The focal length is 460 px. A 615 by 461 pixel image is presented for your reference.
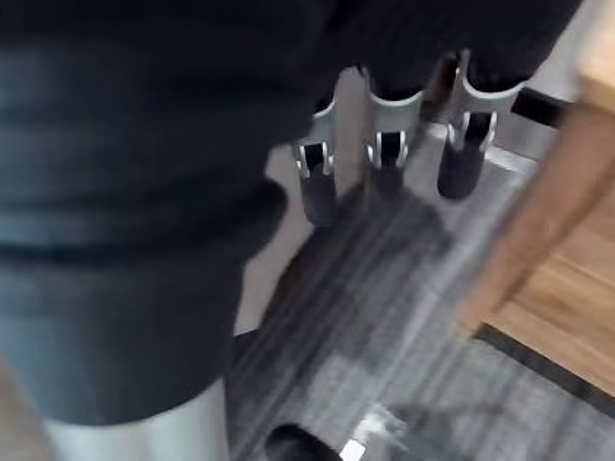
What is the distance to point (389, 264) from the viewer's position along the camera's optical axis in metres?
0.82

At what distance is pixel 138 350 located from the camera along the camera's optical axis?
88mm

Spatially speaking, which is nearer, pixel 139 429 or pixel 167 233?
pixel 167 233

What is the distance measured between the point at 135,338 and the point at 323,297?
0.74 m

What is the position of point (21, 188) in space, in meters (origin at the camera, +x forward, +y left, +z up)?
(0.060, 0.037, 0.005)

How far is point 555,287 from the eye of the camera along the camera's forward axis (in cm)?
49.7

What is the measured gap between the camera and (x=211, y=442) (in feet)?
0.39

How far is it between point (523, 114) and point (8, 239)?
0.92 metres

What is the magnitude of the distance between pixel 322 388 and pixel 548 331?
1.151 ft

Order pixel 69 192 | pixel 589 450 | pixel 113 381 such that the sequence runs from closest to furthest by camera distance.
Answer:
pixel 69 192 → pixel 113 381 → pixel 589 450

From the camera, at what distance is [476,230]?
32.14 inches

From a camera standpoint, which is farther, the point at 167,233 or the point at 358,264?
the point at 358,264

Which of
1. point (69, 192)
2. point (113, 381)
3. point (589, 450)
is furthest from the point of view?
point (589, 450)

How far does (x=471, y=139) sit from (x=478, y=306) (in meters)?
0.48

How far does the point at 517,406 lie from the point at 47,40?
30.40 inches

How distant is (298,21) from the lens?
65 mm

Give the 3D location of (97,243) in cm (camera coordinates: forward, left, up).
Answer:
(6.7, 3.1, -0.2)

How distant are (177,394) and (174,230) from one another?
0.161 feet

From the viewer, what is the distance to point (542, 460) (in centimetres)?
64.4

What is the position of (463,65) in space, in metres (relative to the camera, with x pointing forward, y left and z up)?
(0.132, -0.042, 0.044)

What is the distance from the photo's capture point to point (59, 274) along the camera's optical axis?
6.8 centimetres

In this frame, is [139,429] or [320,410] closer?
[139,429]

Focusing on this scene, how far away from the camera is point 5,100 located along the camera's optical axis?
2.15 inches
